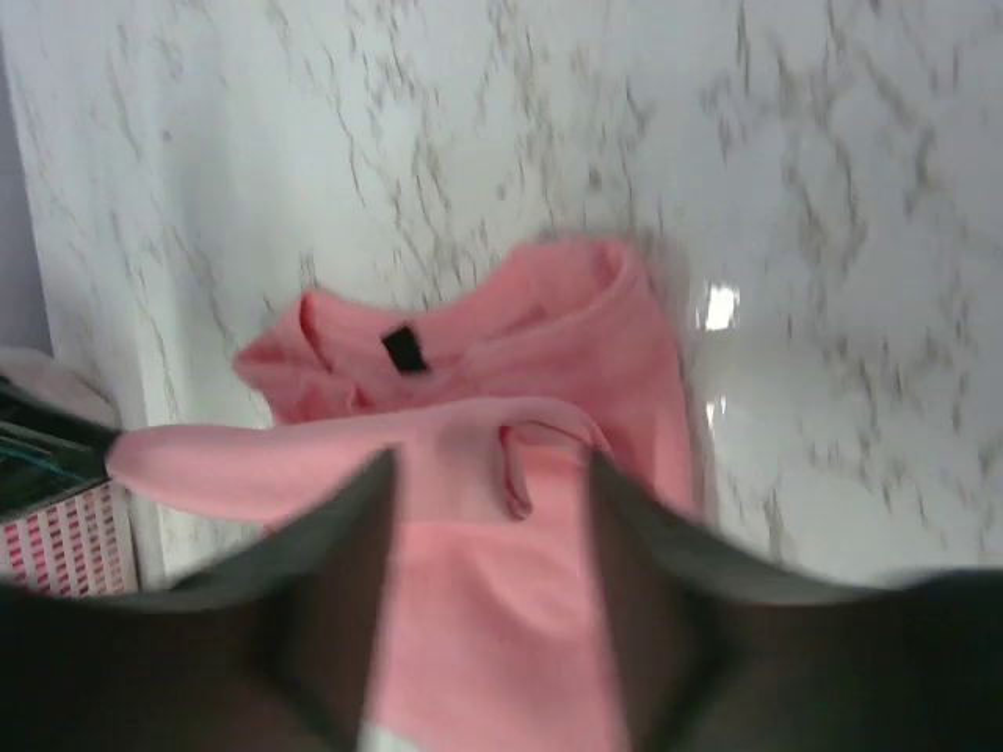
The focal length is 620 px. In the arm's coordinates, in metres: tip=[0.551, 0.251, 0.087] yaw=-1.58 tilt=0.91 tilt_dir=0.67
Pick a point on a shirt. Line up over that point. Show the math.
Shirt: at (596, 345)
Spot straight below the gripper: (588, 421)
Gap right in the image: about 0.000 m
Gap up in the image: about 0.022 m
Image right, in the arm's axes = (cos(yaw), sin(yaw)) = (cos(-1.58), sin(-1.58)) = (-0.009, -1.000)
Image up, in the arm's axes = (-sin(yaw), cos(yaw)) = (1.000, -0.009)
Move = gap right * image right + gap up * image up = 0.000 * (-0.009, -1.000) + 0.022 * (1.000, -0.009) = (0.022, 0.000) m
Goal = tip + move = (0.551, 0.251) + (0.022, 0.000) = (0.573, 0.251) m
Length of the move = sqrt(0.022^2 + 0.000^2) = 0.022 m
Lined up before moving (within 0.02 m)? 0.022 >= 0.02, so no
